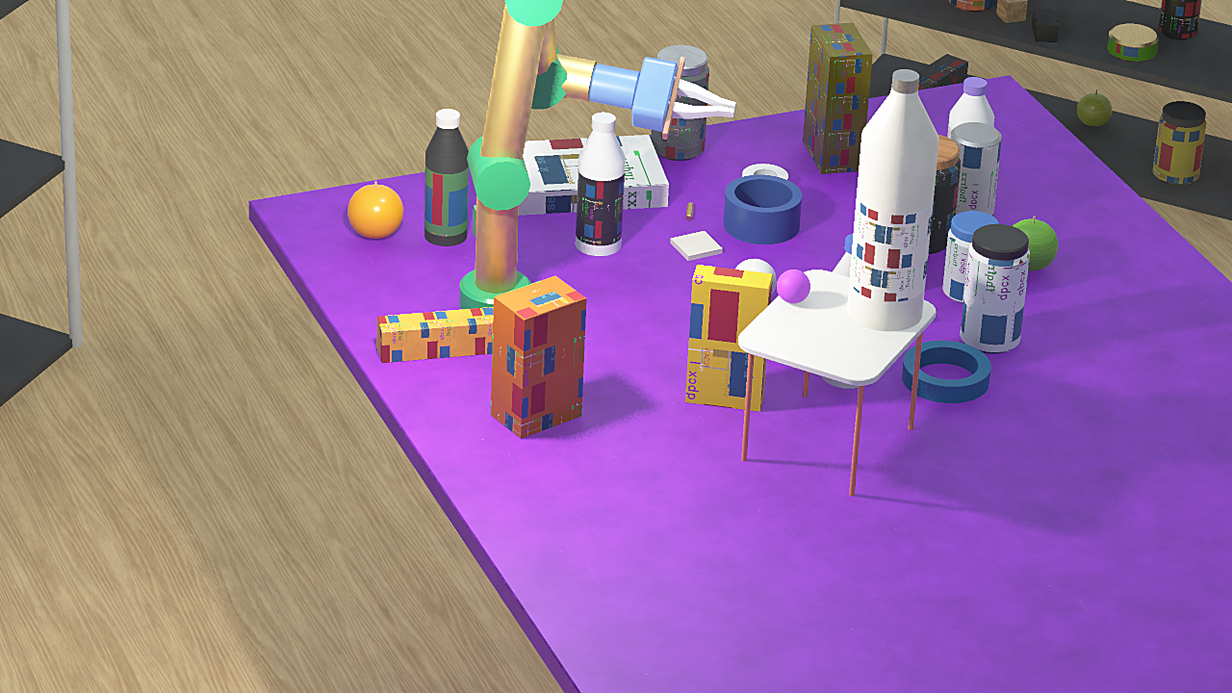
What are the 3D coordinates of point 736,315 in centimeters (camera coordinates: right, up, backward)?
(14.3, 3.7, -443.9)

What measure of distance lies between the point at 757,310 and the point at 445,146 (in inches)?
21.17

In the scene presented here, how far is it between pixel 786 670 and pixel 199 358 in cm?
204.7

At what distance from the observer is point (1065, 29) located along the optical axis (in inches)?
255.18

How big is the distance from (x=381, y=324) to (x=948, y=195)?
0.77 meters

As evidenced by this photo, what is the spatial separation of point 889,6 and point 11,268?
159.0cm

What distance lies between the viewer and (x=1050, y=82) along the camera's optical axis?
6.82 meters

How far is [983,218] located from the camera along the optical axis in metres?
4.72

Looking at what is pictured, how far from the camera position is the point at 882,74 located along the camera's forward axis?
22.267ft

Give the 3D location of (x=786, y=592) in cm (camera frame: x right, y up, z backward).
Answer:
(19.1, -27.4, -418.5)

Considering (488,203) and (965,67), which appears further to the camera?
(965,67)

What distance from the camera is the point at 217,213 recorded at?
20.644 ft

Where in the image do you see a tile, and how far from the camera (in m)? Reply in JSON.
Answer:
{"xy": [696, 245], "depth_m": 4.823}

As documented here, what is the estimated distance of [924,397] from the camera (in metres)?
4.54

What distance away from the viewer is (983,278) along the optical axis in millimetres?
4583

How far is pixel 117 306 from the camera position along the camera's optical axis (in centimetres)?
602.2

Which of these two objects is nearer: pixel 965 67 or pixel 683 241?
pixel 683 241

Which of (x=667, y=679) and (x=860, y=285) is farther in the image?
(x=860, y=285)

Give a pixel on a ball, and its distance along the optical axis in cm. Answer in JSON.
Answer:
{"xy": [793, 286], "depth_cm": 437.0}
